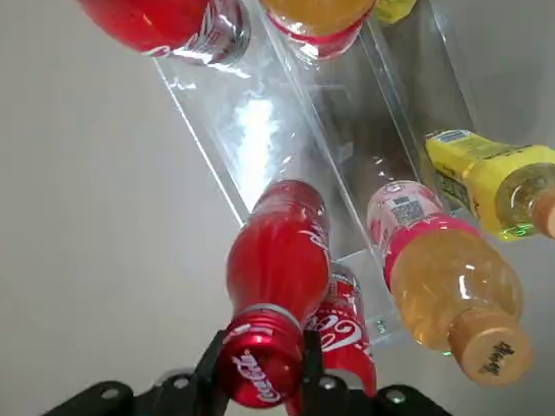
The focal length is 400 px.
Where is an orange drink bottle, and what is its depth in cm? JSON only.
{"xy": [451, 280], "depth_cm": 20.2}
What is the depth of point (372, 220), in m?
0.335
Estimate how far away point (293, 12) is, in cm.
16.9
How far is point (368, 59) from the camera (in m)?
0.401
